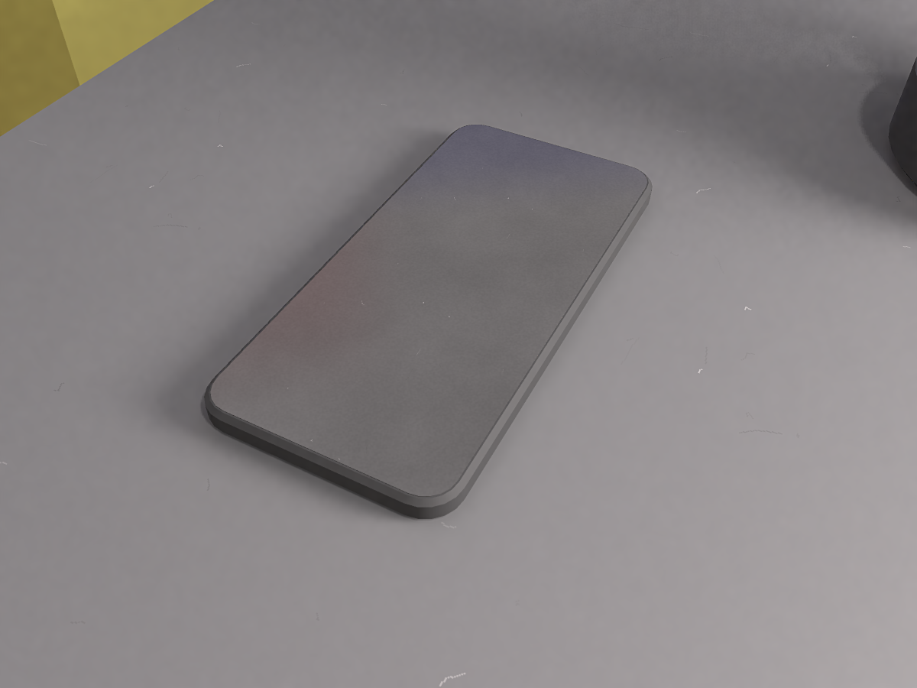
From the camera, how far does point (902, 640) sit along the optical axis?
0.198 meters

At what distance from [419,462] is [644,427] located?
0.206ft

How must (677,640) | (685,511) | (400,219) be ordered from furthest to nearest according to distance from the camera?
(400,219) → (685,511) → (677,640)

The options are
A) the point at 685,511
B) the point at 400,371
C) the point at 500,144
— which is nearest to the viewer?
the point at 685,511

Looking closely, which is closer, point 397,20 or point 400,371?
point 400,371

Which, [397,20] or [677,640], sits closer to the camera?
[677,640]

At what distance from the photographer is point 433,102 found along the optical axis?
356mm

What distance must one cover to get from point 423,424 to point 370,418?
0.014 m

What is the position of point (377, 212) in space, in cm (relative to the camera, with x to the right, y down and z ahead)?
(-2.6, -4.3, 29.2)

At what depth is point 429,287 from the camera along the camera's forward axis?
0.267 m

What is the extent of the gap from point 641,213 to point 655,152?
0.139 ft

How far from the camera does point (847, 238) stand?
297 mm

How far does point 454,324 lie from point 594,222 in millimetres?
66

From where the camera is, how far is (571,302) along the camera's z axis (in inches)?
10.33

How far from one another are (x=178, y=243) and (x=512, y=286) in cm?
11.2

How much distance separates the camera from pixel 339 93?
1.183 feet

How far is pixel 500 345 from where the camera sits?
25.0cm

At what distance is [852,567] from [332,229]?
185 mm

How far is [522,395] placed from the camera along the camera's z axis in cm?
23.9

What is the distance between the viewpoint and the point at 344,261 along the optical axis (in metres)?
0.274

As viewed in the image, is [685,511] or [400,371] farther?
[400,371]

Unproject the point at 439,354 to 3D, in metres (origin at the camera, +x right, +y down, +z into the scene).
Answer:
(-0.005, 0.003, 0.247)

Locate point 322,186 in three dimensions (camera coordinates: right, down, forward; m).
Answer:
(-0.048, -0.056, 0.316)
